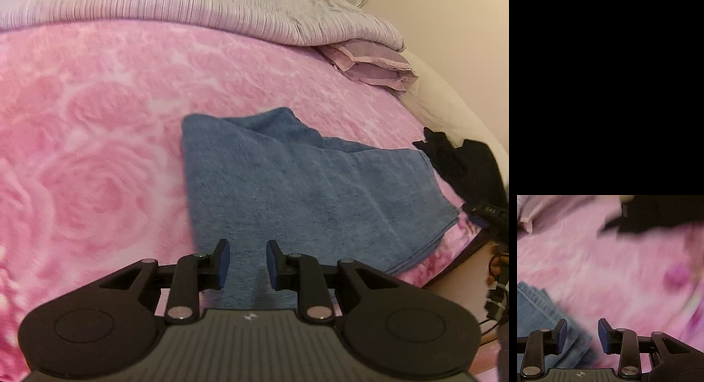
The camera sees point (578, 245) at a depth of 18 in.
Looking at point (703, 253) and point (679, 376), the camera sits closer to point (679, 376).
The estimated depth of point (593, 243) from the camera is 18 in.
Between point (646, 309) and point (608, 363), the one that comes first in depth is point (608, 363).
